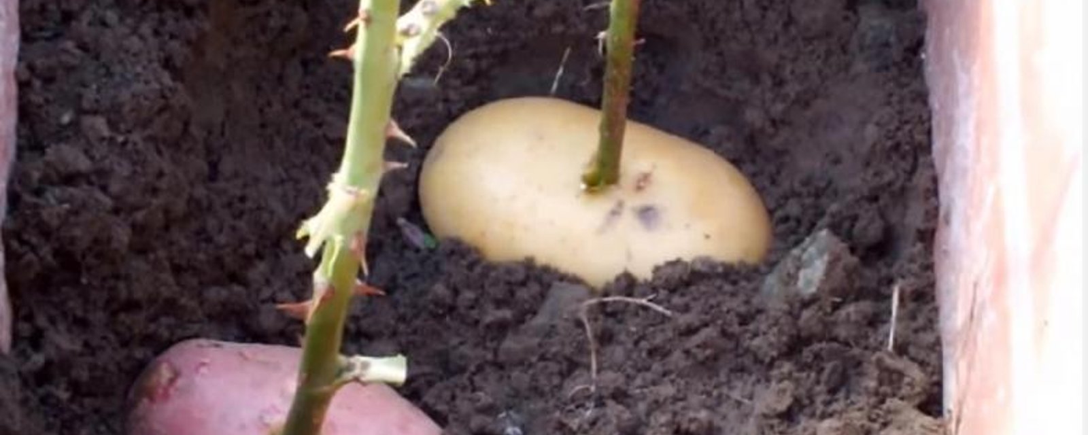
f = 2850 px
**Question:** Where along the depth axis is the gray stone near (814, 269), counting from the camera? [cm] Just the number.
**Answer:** 75.3

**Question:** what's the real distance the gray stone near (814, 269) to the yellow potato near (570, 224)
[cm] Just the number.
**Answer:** 6.8

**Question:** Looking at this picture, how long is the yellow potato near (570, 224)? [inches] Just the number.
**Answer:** 3.8

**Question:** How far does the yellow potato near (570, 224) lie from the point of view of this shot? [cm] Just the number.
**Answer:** 77.0

